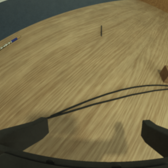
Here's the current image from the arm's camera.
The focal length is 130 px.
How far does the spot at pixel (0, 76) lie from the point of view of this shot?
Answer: 8.7 inches
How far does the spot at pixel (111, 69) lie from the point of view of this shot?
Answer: 10.1 inches
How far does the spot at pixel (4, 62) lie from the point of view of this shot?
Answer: 9.7 inches
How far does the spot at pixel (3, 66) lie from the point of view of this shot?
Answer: 9.5 inches
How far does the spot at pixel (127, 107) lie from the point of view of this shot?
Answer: 8.0 inches
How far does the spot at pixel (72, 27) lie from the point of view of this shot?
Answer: 14.2 inches
